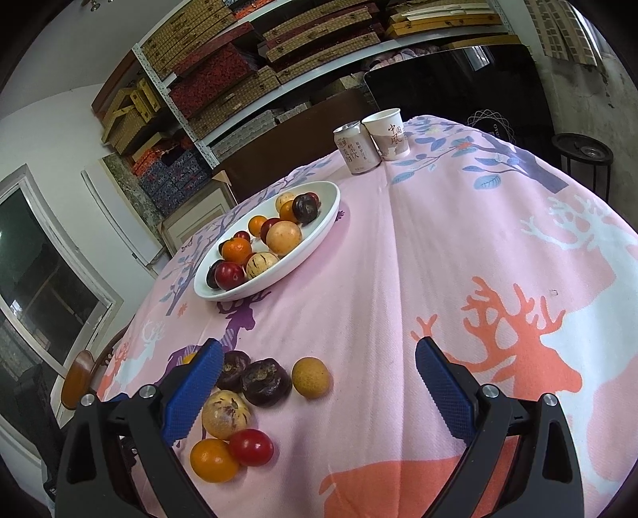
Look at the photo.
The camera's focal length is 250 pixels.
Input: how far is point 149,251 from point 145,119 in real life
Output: Approximately 34.9 in.
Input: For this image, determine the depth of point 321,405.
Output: Point 321,405 sits about 5.9 in away.
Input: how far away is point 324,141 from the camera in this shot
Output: Close to 42.3 in.
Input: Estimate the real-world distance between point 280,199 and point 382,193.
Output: Around 6.8 in, point to point.
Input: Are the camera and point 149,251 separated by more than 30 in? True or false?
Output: True
